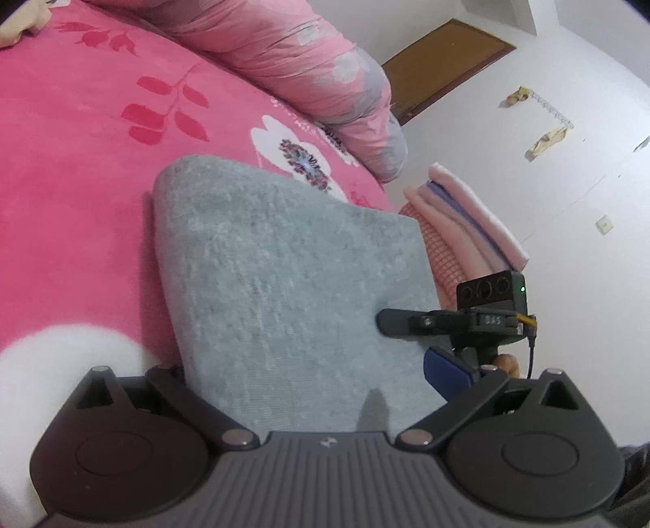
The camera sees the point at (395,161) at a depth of 1.047m.
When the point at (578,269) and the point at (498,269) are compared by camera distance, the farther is the point at (578,269).
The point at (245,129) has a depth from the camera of 0.380m.
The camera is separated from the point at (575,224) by 1.174m.
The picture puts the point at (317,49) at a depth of 0.522m.
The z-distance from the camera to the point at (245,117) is 0.403m.
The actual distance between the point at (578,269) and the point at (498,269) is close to 1.069m.
